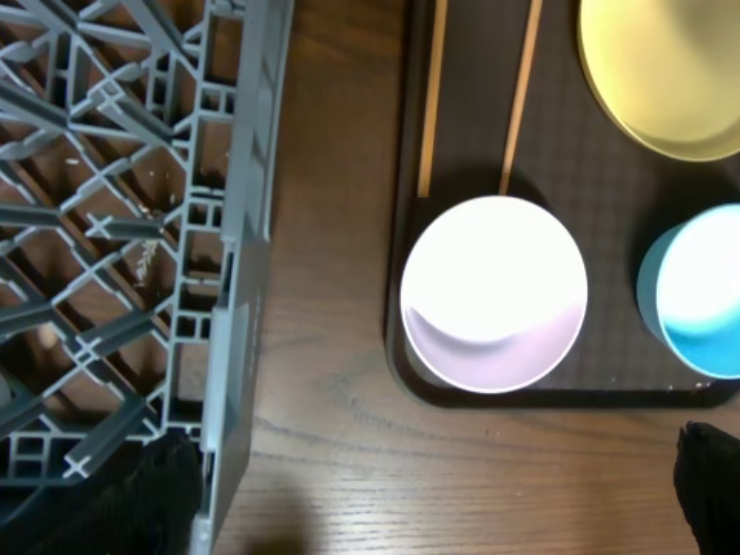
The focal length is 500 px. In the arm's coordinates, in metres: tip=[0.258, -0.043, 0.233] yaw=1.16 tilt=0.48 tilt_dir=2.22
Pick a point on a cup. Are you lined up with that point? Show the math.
Cup: pixel (725, 275)
Going straight down, the gripper lands at: (336, 312)
Error right in the picture ≈ 0.295 m
Error up in the picture ≈ 0.026 m
Picture right, in the arm's axes = (cos(yaw), sin(yaw)) = (cos(1.16), sin(1.16)) = (0.399, 0.917)
Picture up, in the arm's axes = (-sin(yaw), cos(yaw)) = (-0.917, 0.399)
Move = error right × picture right + error up × picture up = 0.295 × (0.399, 0.917) + 0.026 × (-0.917, 0.399) = (0.094, 0.281) m
Goal = tip + move = (0.258, -0.043) + (0.094, 0.281) = (0.352, 0.238) m
Length of the move = √(0.094² + 0.281²) = 0.296 m
Lined up (within 0.02 m)? 0.296 ≥ 0.02, so no
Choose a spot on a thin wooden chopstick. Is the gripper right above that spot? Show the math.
Thin wooden chopstick: pixel (523, 74)
Going straight down, the gripper lands at: (336, 312)
Error right in the picture ≈ 0.125 m
Error up in the picture ≈ 0.163 m
Picture right, in the arm's axes = (cos(yaw), sin(yaw)) = (cos(1.16), sin(1.16)) = (0.399, 0.917)
Picture up, in the arm's axes = (-sin(yaw), cos(yaw)) = (-0.917, 0.399)
Move = error right × picture right + error up × picture up = 0.125 × (0.399, 0.917) + 0.163 × (-0.917, 0.399) = (-0.100, 0.180) m
Goal = tip + move = (0.258, -0.043) + (-0.100, 0.180) = (0.158, 0.137) m
Length of the move = √((-0.100)² + 0.180²) = 0.206 m
Lined up (within 0.02 m)? 0.206 ≥ 0.02, so no
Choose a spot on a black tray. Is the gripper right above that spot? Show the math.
Black tray: pixel (618, 191)
Going straight down, the gripper lands at: (336, 312)
Error right in the picture ≈ 0.205 m
Error up in the picture ≈ 0.087 m
Picture right, in the arm's axes = (cos(yaw), sin(yaw)) = (cos(1.16), sin(1.16)) = (0.399, 0.917)
Picture up, in the arm's axes = (-sin(yaw), cos(yaw)) = (-0.917, 0.399)
Move = error right × picture right + error up × picture up = 0.205 × (0.399, 0.917) + 0.087 × (-0.917, 0.399) = (0.002, 0.223) m
Goal = tip + move = (0.258, -0.043) + (0.002, 0.223) = (0.260, 0.180) m
Length of the move = √(0.002² + 0.223²) = 0.223 m
Lined up (within 0.02 m)? 0.223 ≥ 0.02, so no
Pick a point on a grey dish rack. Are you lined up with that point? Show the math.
Grey dish rack: pixel (2, 90)
Going straight down, the gripper lands at: (336, 312)
Error right in the picture ≈ -0.154 m
Error up in the picture ≈ 0.110 m
Picture right, in the arm's axes = (cos(yaw), sin(yaw)) = (cos(1.16), sin(1.16)) = (0.399, 0.917)
Picture up, in the arm's axes = (-sin(yaw), cos(yaw)) = (-0.917, 0.399)
Move = error right × picture right + error up × picture up = -0.154 × (0.399, 0.917) + 0.110 × (-0.917, 0.399) = (-0.162, -0.097) m
Goal = tip + move = (0.258, -0.043) + (-0.162, -0.097) = (0.096, -0.140) m
Length of the move = √((-0.162)² + (-0.097)²) = 0.189 m
Lined up (within 0.02 m)? 0.189 ≥ 0.02, so no
